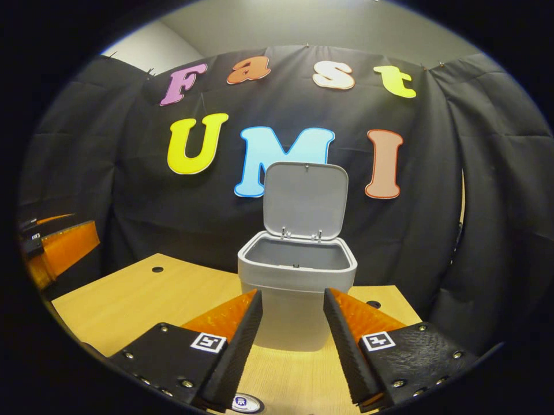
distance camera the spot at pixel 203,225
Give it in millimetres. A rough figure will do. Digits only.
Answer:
714
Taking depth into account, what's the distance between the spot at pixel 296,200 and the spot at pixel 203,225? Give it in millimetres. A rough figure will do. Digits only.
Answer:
469
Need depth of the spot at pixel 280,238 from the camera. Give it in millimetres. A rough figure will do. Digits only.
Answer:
440
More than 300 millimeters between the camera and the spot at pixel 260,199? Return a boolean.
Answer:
True
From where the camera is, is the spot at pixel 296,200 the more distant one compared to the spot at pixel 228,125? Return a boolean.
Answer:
False
